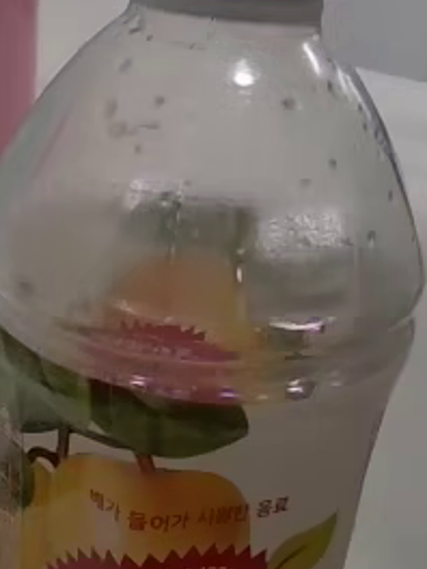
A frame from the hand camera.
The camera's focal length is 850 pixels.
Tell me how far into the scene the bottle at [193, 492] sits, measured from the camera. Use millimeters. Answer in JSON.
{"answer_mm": 111}

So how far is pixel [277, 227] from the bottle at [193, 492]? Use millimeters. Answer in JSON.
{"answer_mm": 37}

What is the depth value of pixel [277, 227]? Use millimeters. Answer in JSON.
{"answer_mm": 103}

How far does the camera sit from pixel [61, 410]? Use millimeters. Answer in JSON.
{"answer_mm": 110}

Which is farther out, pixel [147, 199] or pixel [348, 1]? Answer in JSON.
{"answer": "pixel [348, 1]"}

